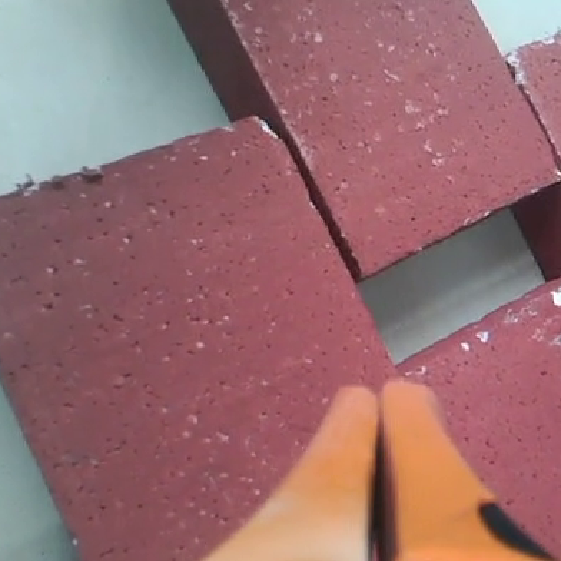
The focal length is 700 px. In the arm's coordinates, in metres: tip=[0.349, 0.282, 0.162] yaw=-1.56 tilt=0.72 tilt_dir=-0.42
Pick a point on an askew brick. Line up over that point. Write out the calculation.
Askew brick: pixel (351, 40)
Spot straight below the gripper: (237, 445)
Gap right in the image ≈ 0.035 m
Gap up in the image ≈ 0.165 m
Image right, in the arm's axes = (cos(yaw), sin(yaw)) = (cos(-1.56), sin(-1.56)) = (0.011, -1.000)
Image up, in the arm's axes = (-sin(yaw), cos(yaw)) = (1.000, 0.011)
Move = gap right * image right + gap up * image up = 0.035 * (0.011, -1.000) + 0.165 * (1.000, 0.011) = (0.165, -0.033) m
Goal = tip + move = (0.349, 0.282) + (0.165, -0.033) = (0.514, 0.249) m
Length of the move = sqrt(0.165^2 + (-0.033)^2) = 0.168 m
Lined up to begin with (within 0.02 m)? 0.168 >= 0.02, so no
